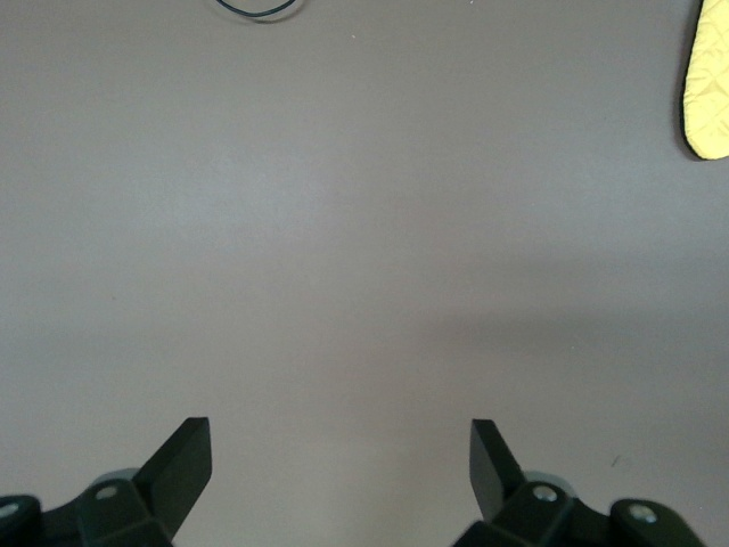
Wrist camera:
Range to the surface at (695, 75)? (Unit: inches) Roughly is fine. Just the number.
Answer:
22
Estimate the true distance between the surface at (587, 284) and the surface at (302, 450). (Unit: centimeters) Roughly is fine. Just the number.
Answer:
46
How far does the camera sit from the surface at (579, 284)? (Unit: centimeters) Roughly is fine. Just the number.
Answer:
59
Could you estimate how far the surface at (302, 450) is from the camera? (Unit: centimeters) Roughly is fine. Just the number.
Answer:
64
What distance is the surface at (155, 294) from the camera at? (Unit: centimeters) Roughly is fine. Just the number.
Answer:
63
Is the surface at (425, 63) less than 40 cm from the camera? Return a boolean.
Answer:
false
